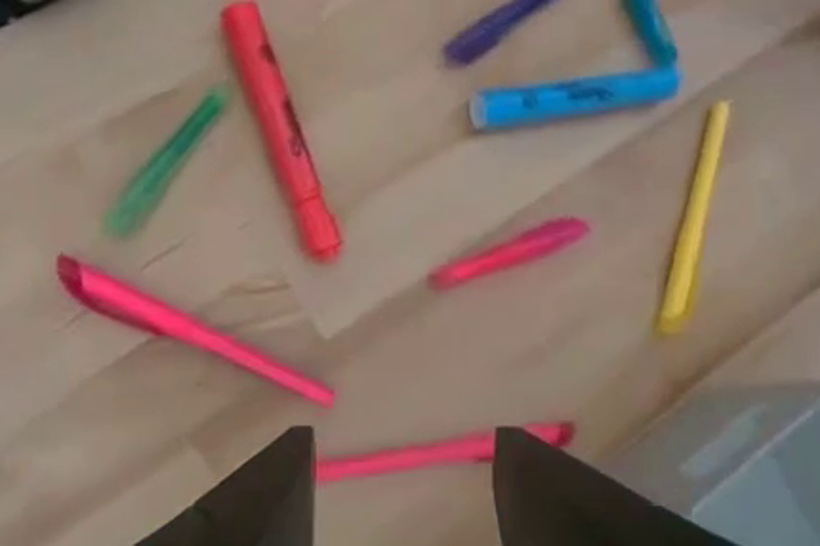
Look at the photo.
If the red marker at (x=557, y=231) drifted to the left in the image and the yellow marker at (x=681, y=285) didn't move, would the two get closer horizontally?
no
Would shifting the yellow marker at (x=681, y=285) to the left, in the camera's view, reduce its clearance from the blue marker at (x=523, y=105)?
yes
If the image is covered over from the top downward, is the yellow marker at (x=681, y=285) hidden before the blue marker at (x=523, y=105)?
no
Reading the picture downward from its upper edge, which comes last, the yellow marker at (x=681, y=285) or the blue marker at (x=523, y=105)?
the yellow marker
To centre the red marker at (x=557, y=231) in the next shot, should the wrist yaw left or right?
right
